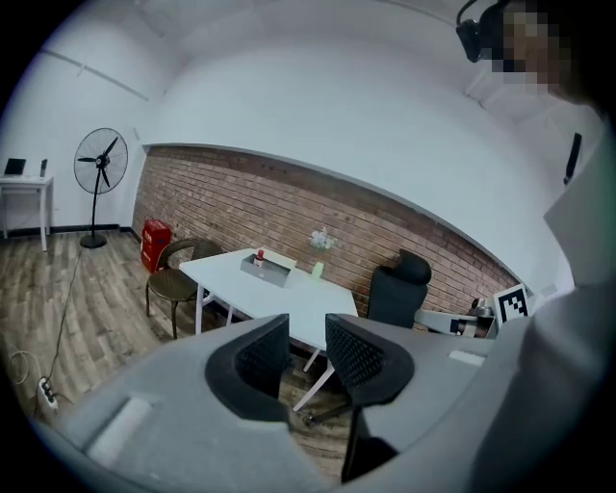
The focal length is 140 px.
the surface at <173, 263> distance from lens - 1271 millimeters
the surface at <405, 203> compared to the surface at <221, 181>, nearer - the surface at <405, 203>
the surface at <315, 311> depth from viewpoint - 593 millimeters
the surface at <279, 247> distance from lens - 1047 millimeters
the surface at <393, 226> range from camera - 911 millimeters
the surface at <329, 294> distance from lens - 816 millimeters
